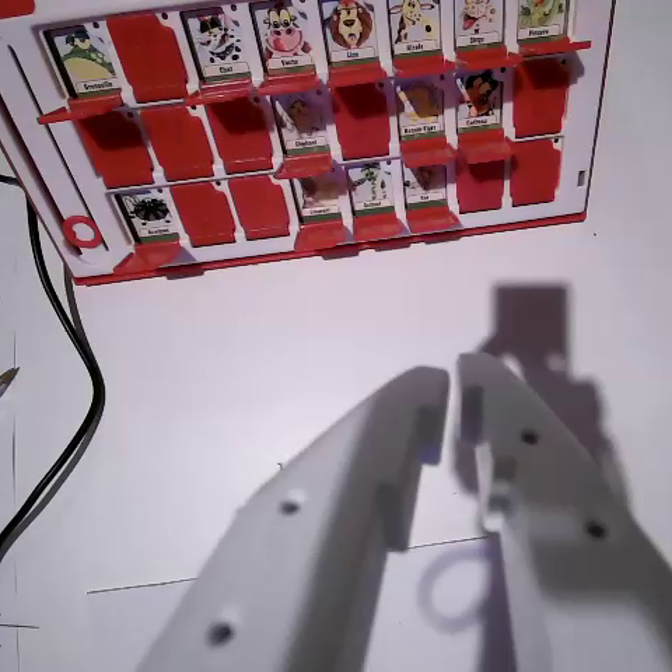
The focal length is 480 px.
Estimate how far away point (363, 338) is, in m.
0.290
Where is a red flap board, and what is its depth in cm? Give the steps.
Position in the image: (566, 156)
Endpoints: (6, 142), (597, 142)
Size in pixels = 597 - 6 = 591 px
Physical size ≈ 30.4 cm
Depth = focal length · physical size / size in pixels = 480 · 30.4 / 591 = 24.7 cm
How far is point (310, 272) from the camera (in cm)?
29.8
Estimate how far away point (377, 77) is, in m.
0.238
